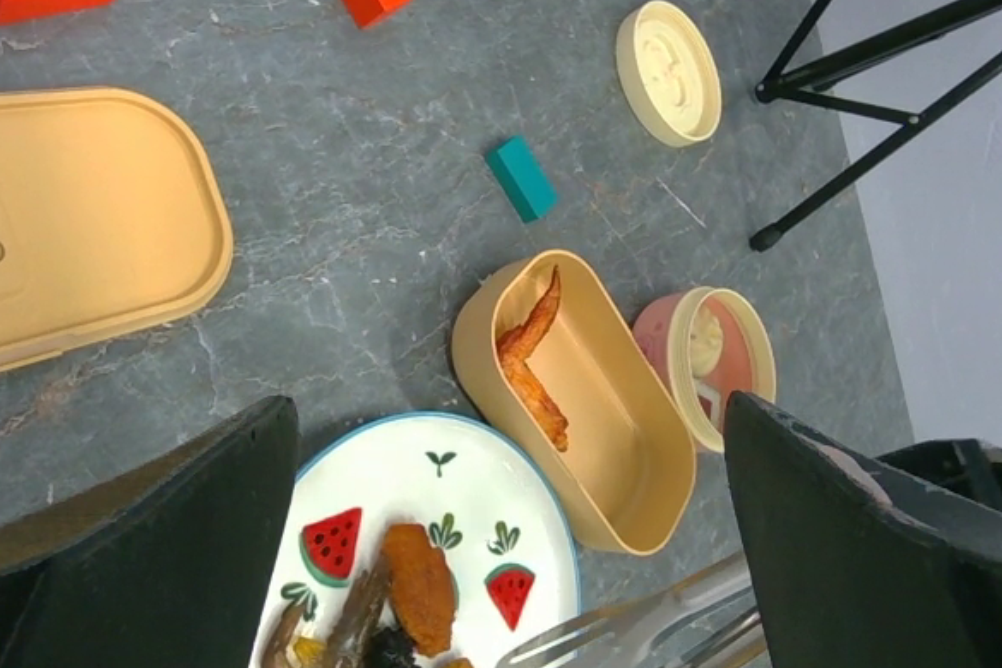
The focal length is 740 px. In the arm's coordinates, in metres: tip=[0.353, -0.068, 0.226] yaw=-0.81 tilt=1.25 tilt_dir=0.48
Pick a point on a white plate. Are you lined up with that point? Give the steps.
White plate: at (375, 471)
Spot straight below the gripper: (183, 467)
Gap right in the image ~ 0.089 m
Gap up in the image ~ 0.002 m
Image right, in the arm's axes = (cos(yaw), sin(yaw)) = (cos(-0.81), sin(-0.81)) = (0.689, -0.724)
Image up, in the arm's axes = (-sin(yaw), cos(yaw)) = (0.724, 0.689)
Move = gap right * image right + gap up * image up = 0.089 * (0.689, -0.724) + 0.002 * (0.724, 0.689) = (0.063, -0.063) m
Target = tip + move = (0.353, -0.068) + (0.063, -0.063) = (0.416, -0.131) m
Length of the move = sqrt(0.063**2 + (-0.063)**2) = 0.089 m
Lined up (within 0.02 m)? 0.089 >= 0.02, so no
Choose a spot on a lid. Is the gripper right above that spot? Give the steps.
Lid: at (4, 220)
Spot straight below the gripper: (183, 467)
Gap right in the image ~ -0.077 m
Gap up in the image ~ 0.087 m
Image right, in the arm's axes = (cos(yaw), sin(yaw)) = (cos(-0.81), sin(-0.81)) = (0.689, -0.724)
Image up, in the arm's axes = (-sin(yaw), cos(yaw)) = (0.724, 0.689)
Move = gap right * image right + gap up * image up = -0.077 * (0.689, -0.724) + 0.087 * (0.724, 0.689) = (0.010, 0.116) m
Target = tip + move = (0.353, -0.068) + (0.010, 0.116) = (0.363, 0.048) m
Length of the move = sqrt(0.010**2 + 0.116**2) = 0.116 m
Lined up (within 0.02 m)? 0.116 >= 0.02, so no
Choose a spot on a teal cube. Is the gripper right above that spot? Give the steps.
Teal cube: at (523, 180)
Spot straight below the gripper: (183, 467)
Gap right in the image ~ 0.181 m
Gap up in the image ~ 0.183 m
Image right, in the arm's axes = (cos(yaw), sin(yaw)) = (cos(-0.81), sin(-0.81)) = (0.689, -0.724)
Image up, in the arm's axes = (-sin(yaw), cos(yaw)) = (0.724, 0.689)
Move = gap right * image right + gap up * image up = 0.181 * (0.689, -0.724) + 0.183 * (0.724, 0.689) = (0.257, -0.005) m
Target = tip + move = (0.353, -0.068) + (0.257, -0.005) = (0.610, -0.073) m
Length of the move = sqrt(0.257**2 + (-0.005)**2) = 0.257 m
Lined up (within 0.02 m)? 0.257 >= 0.02, so no
